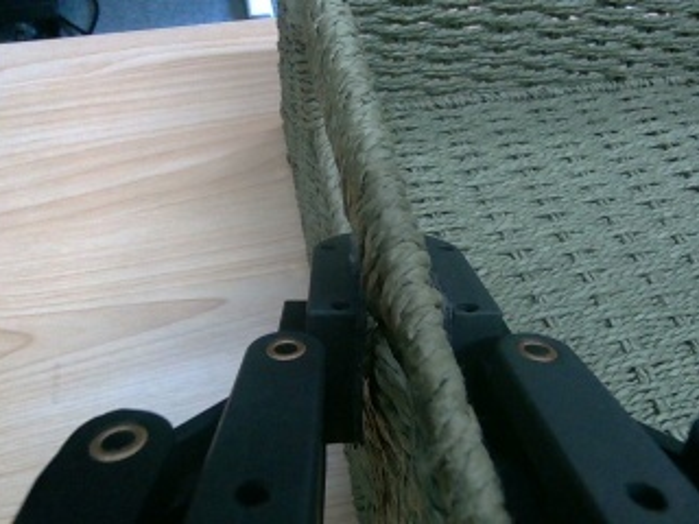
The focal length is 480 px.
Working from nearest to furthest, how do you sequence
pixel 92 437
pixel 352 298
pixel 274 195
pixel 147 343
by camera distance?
1. pixel 92 437
2. pixel 352 298
3. pixel 147 343
4. pixel 274 195

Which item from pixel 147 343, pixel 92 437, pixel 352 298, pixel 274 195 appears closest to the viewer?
pixel 92 437

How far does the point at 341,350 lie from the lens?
8.1 cm

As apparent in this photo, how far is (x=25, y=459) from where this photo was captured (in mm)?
150

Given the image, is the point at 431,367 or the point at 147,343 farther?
the point at 147,343

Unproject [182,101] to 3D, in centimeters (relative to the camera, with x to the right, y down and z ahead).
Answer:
(-8.8, -8.5, 24.8)

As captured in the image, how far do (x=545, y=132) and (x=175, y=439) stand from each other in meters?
0.234

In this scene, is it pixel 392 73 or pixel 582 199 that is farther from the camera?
pixel 392 73

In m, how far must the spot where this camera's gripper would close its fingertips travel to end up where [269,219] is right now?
0.106

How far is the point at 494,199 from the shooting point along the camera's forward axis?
216 millimetres

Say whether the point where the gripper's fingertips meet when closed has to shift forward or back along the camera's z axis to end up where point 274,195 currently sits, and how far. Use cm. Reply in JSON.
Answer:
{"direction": "forward", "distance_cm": 10.2}

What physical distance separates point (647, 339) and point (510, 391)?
0.493ft

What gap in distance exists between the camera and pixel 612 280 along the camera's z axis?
0.647 feet

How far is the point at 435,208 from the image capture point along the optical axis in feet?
0.692

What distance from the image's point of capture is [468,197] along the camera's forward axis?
8.52 inches

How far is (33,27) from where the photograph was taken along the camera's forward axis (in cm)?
119.8

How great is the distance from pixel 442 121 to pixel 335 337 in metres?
0.188

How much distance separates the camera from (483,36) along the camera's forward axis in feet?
0.778

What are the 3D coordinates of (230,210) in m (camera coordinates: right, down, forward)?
(-0.053, -0.023, 0.209)

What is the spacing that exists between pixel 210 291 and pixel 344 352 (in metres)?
0.118

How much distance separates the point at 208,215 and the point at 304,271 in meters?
0.052

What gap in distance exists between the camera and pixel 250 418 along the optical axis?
61 millimetres

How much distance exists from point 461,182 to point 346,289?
14.9 cm

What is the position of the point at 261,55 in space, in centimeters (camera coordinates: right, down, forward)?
(-5.1, -11.9, 27.3)

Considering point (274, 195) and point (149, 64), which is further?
point (149, 64)

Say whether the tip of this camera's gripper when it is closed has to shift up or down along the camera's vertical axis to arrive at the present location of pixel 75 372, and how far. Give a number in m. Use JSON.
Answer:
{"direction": "down", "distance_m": 0.032}

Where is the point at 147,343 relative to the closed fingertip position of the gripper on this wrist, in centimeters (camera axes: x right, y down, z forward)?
(-8.2, 2.3, 5.9)
